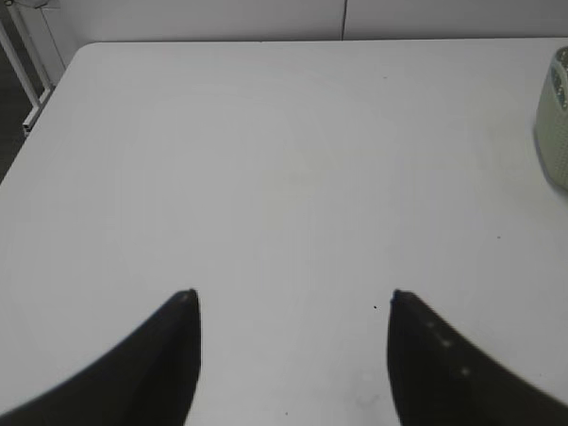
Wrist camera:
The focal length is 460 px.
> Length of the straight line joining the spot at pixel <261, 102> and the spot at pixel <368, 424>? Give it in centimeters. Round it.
36
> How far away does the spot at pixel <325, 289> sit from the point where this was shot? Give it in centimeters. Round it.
37
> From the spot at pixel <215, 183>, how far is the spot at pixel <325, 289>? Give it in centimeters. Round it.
16
